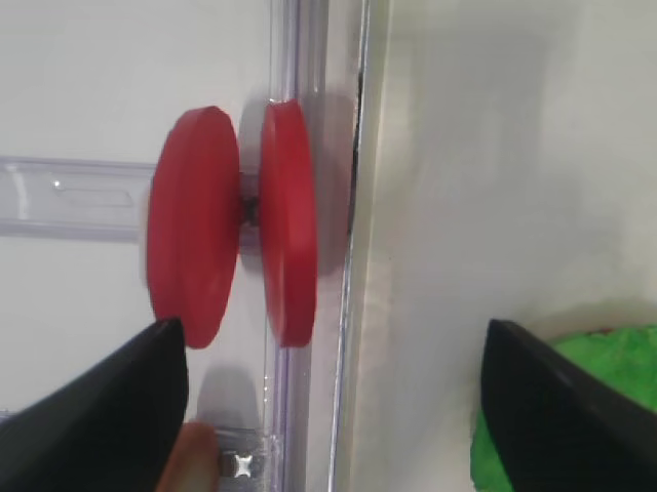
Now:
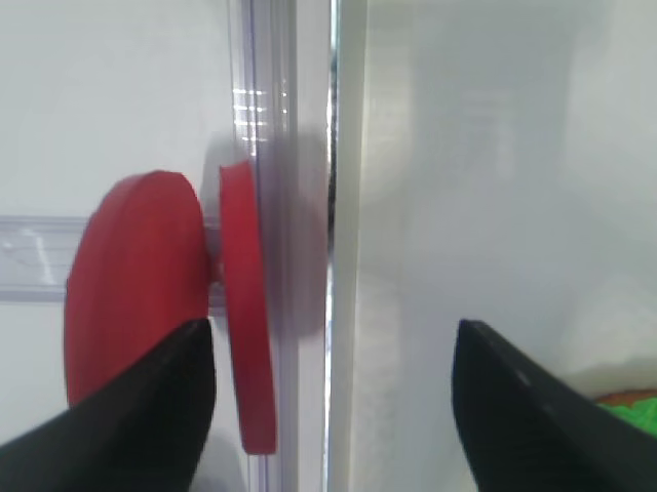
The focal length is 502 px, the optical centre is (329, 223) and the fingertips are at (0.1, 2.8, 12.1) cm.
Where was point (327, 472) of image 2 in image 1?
[337, 402]
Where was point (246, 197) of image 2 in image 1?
[298, 133]
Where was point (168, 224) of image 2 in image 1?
[217, 163]
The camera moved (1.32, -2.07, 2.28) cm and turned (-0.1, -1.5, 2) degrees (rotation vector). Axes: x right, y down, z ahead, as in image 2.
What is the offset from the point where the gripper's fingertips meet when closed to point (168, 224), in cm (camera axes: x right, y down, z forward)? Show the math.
In image 1: (217, 163)
Lens distortion: small
Corrected for the turn = (217, 163) rotated by (0.1, 1.5, -2) degrees = (229, 166)
Parallax in x = 229 - 168 = 61 px
Pixels from centre = 229 - 329 = -100 px
Depth = (focal length · move right - pixels from centre · move ahead) / parallax = (502 · 1.32 - (-100) · 2.28) / 61 = (662.64 - (-228)) / 61 = 890.64 / 61 = 14.6 cm
Right of the camera = (x - centre x) · depth / focal length = (168 - 329) · 14.6 / 502 = -4.7 cm
Down from the camera = (y - centre y) · depth / focal length = (224 - 223) · 14.6 / 502 = 0.0 cm
Offset = (right, down, depth) - fingertips = (-4.7, 0.0, 14.6) - (0.1, 2.8, 12.1) = (-4.8, -2.8, 2.5) cm
Would closing now pinch that exact spot? no
